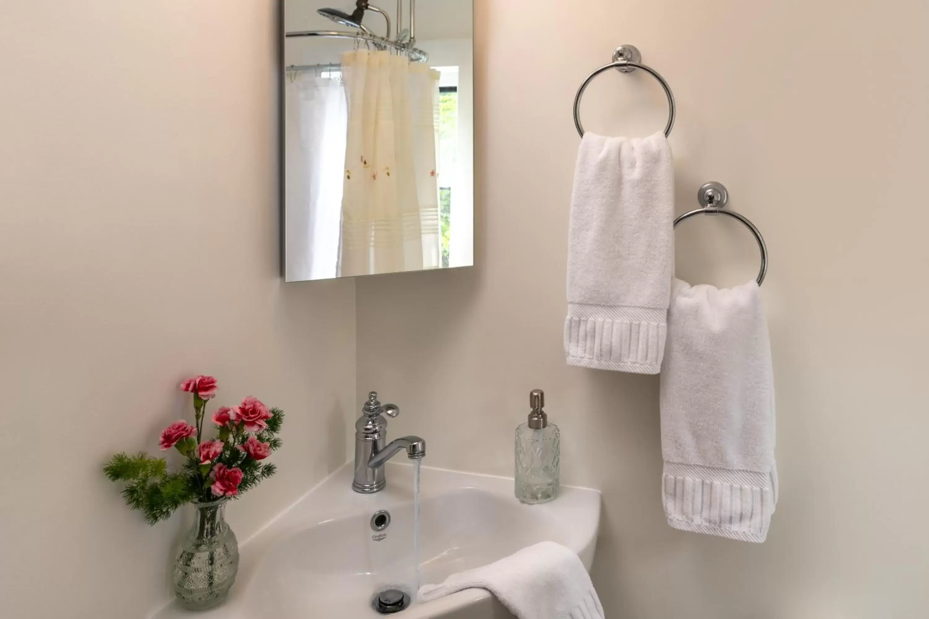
Jaw opening for the soap dispenser pump, in centimetres? Leave out the unit. 7.3
What would a ruler say the soap dispenser pump is, lengthwise, in centimetres? Leave out the unit. 18.5
The white hand towel at [718, 413] — how wide is it in reality, in centimetres? Leave out the unit. 15.9
